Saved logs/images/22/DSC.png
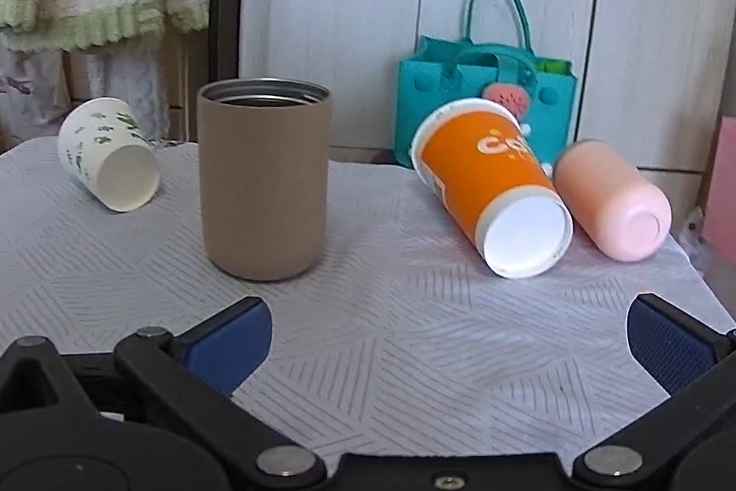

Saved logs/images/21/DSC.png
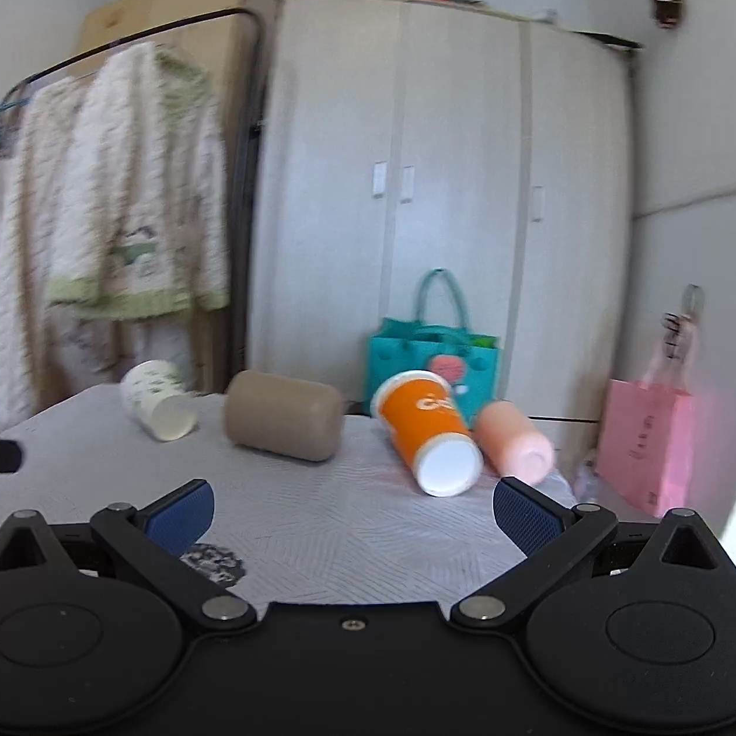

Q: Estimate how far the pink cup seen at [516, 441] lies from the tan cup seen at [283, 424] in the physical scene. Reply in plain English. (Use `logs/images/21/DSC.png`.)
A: Straight-line distance, the tan cup seen at [283, 424] to the pink cup seen at [516, 441]: 22.0 cm.
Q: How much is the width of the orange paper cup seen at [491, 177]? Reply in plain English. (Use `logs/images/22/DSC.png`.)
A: The width across the orange paper cup seen at [491, 177] works out to 6.8 cm.
